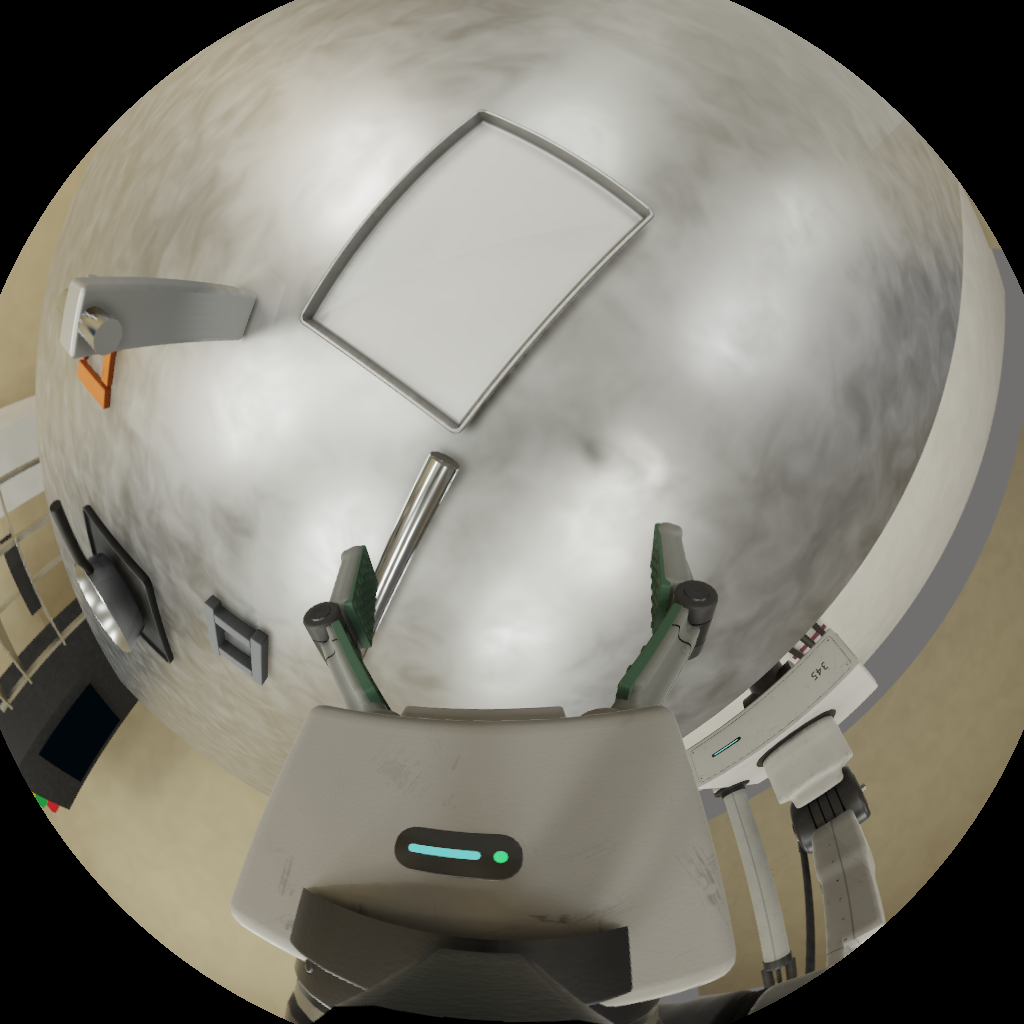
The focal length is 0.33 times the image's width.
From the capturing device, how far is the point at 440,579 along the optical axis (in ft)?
0.784

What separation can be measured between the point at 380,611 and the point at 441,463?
12.8 cm

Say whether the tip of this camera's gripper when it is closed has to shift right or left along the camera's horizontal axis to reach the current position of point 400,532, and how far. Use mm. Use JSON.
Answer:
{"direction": "left", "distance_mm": 68}

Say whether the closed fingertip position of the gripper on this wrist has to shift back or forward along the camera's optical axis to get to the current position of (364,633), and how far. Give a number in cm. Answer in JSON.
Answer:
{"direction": "back", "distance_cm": 3.8}

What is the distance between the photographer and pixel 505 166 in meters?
0.122

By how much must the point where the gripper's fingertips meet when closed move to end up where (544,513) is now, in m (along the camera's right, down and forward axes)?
(0.023, -0.020, 0.058)

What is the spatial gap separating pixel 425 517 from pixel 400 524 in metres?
0.018

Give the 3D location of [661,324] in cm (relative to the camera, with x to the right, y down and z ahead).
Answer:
(8.9, -11.1, 16.4)

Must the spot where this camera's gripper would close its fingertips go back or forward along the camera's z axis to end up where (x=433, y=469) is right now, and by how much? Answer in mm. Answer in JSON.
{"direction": "forward", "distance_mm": 28}

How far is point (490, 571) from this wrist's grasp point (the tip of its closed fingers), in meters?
0.081

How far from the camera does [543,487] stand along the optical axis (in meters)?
0.208

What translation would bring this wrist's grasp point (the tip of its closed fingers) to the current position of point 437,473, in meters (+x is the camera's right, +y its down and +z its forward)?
(-0.040, -0.043, 0.029)

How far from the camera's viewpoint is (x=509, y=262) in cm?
15.1

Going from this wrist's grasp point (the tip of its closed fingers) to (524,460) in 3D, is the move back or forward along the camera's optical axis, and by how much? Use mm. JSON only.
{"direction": "forward", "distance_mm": 45}

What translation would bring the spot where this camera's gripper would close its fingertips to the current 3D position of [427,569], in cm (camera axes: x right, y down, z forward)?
(-5.9, 2.0, 7.9)

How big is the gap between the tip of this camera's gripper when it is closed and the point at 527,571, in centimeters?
8.1

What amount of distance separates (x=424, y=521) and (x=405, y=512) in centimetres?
1.3

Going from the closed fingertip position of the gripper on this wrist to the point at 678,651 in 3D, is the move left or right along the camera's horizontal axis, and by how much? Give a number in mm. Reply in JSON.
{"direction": "right", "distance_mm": 51}

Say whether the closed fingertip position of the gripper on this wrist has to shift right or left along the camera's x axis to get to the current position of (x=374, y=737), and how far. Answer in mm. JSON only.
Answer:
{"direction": "left", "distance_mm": 24}

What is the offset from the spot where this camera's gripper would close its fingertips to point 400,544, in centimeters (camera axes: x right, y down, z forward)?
(-6.9, -0.1, 4.9)
